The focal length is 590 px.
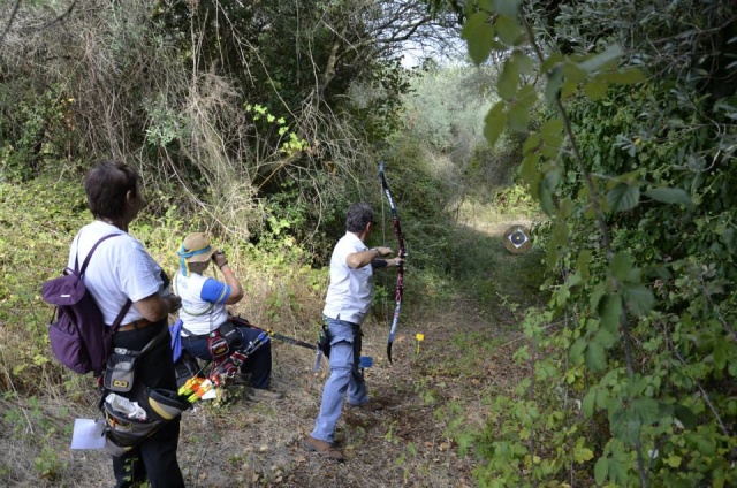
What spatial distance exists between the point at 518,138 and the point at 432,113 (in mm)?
4282

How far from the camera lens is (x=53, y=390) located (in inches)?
182

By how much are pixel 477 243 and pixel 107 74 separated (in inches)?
324

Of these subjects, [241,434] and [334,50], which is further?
[334,50]

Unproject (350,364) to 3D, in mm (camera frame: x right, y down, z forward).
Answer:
(-135, 913, 4492)

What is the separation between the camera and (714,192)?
3.29 meters

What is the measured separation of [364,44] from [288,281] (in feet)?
12.7

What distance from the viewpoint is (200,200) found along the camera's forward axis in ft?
26.7

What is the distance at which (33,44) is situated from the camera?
24.0 feet

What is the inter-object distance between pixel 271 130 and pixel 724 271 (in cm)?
663

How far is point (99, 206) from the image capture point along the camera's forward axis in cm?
274

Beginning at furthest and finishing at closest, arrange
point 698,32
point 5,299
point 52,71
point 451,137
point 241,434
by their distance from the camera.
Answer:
point 451,137 → point 52,71 → point 5,299 → point 241,434 → point 698,32

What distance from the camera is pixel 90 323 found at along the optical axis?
2660 mm

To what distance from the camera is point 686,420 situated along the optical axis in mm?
1834

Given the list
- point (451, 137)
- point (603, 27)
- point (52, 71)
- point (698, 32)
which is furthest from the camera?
point (451, 137)

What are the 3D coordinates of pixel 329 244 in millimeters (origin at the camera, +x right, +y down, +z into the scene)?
(-590, 9, 9055)

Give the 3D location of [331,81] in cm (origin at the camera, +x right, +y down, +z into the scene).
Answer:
(-56, -246, 893)

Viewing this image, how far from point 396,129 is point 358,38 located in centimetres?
181

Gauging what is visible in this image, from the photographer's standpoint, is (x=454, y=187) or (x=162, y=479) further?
(x=454, y=187)

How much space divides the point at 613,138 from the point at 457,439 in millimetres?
2245

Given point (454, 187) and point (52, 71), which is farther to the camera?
point (454, 187)

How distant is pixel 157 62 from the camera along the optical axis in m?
7.69

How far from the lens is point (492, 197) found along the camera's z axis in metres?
17.6
